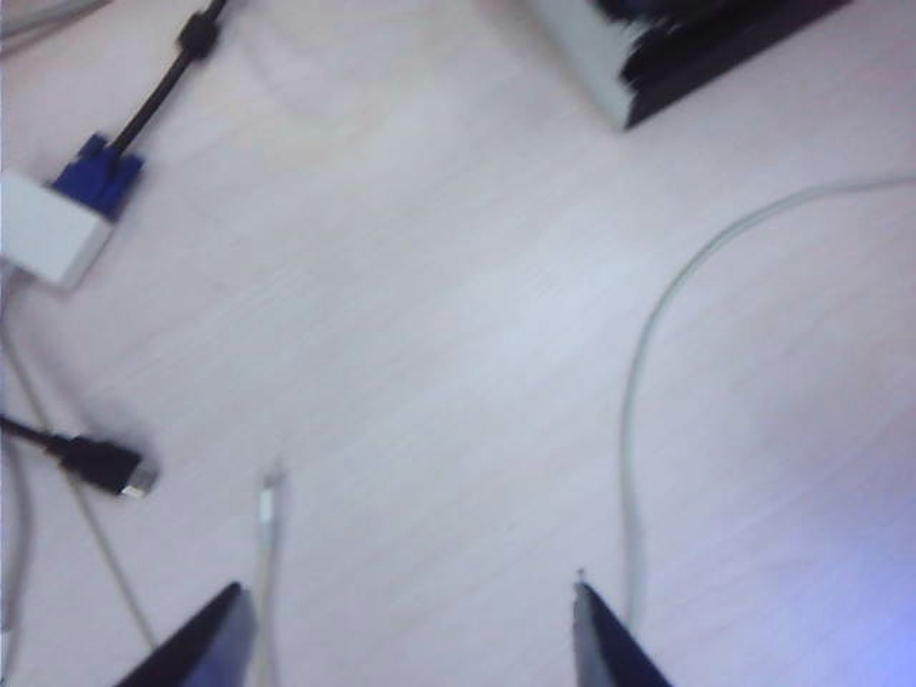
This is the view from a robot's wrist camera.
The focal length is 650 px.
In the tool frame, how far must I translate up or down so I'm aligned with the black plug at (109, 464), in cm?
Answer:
down: 11.1cm
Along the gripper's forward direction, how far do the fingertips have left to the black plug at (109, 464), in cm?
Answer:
16.6cm
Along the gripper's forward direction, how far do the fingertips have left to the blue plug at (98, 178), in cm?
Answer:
25.9cm
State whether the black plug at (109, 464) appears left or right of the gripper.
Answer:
left
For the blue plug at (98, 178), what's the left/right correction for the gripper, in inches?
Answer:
left: 7.0in
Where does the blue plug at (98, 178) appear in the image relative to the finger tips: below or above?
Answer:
above
